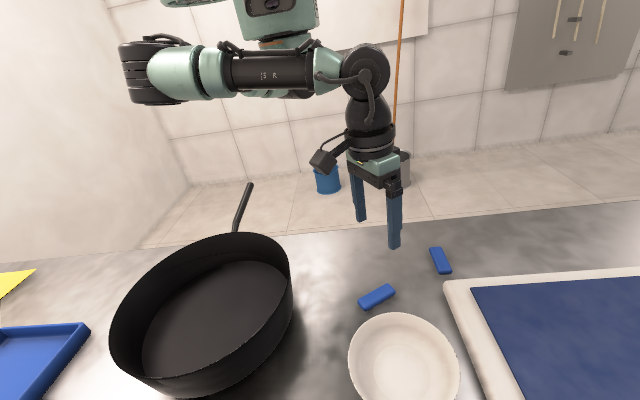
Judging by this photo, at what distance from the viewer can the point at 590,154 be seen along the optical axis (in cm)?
259.1

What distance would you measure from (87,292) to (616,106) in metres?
4.220

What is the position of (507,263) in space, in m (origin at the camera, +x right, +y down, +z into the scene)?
(0.395, 0.134, 0.585)

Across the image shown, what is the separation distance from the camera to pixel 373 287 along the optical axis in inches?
23.20

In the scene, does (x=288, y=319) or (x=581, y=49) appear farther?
(x=581, y=49)

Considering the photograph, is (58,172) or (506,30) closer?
(58,172)

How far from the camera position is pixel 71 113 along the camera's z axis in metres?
2.065

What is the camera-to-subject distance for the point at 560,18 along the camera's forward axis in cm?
235.1

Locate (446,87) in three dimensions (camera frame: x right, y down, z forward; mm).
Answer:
(1237, -1100, 2716)

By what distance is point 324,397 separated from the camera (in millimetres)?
430

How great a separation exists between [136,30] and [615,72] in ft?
14.546

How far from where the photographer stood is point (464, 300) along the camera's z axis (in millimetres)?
496

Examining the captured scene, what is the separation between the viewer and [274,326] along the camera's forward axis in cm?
48.2

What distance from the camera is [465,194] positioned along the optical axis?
2386 mm

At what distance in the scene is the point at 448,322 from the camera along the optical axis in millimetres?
498

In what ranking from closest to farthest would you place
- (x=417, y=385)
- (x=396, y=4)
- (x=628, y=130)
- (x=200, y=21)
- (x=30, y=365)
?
(x=417, y=385) → (x=30, y=365) → (x=396, y=4) → (x=200, y=21) → (x=628, y=130)

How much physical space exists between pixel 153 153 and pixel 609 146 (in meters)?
4.495

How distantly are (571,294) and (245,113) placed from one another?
2965mm

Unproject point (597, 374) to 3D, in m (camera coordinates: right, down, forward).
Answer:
(0.367, 0.231, 0.368)

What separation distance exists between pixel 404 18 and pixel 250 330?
274.7cm

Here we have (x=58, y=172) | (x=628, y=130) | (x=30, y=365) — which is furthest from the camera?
(x=628, y=130)

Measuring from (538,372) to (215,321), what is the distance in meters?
0.553
